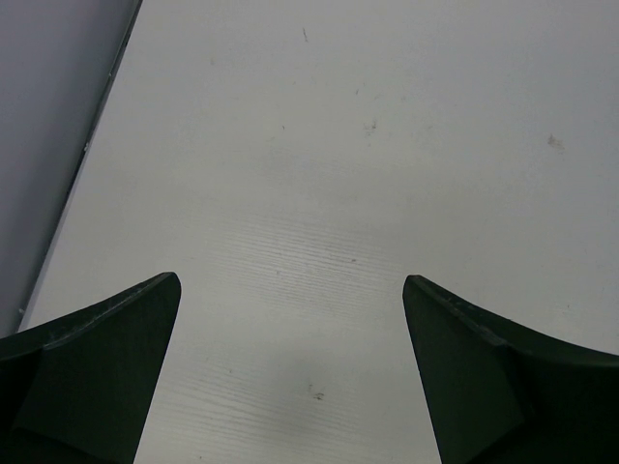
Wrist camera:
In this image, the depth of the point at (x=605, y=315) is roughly 35.9 centimeters.
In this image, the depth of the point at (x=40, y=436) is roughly 7.2 centimeters.
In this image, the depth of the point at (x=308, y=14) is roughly 42.7 centimeters.
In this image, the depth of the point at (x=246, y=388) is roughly 34.3 centimeters.
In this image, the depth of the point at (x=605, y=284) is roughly 36.5 centimeters.
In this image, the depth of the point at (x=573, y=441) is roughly 6.1 centimeters.
